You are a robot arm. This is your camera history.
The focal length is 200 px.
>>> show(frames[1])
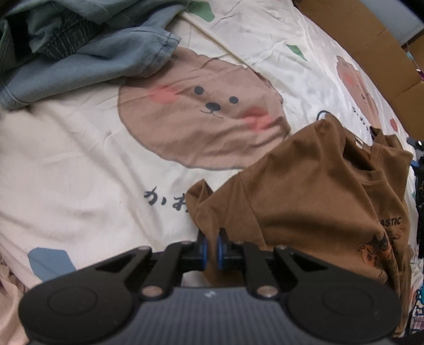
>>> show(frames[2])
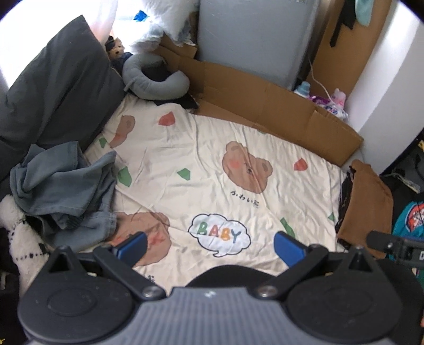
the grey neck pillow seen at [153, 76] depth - 714 millimeters
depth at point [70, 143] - 528 millimeters
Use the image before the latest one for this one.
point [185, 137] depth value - 188 millimeters
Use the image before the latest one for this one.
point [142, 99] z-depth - 185 millimeters
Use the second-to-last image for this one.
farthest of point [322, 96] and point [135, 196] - point [322, 96]
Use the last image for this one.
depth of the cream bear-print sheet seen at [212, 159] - 686 millimeters
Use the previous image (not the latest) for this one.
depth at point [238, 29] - 268 millimeters
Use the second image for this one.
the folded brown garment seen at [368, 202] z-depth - 524 millimeters
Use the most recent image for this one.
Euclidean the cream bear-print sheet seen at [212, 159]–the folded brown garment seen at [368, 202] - 605 millimeters
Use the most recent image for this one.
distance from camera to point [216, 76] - 765 millimeters
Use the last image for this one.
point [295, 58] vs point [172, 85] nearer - point [295, 58]
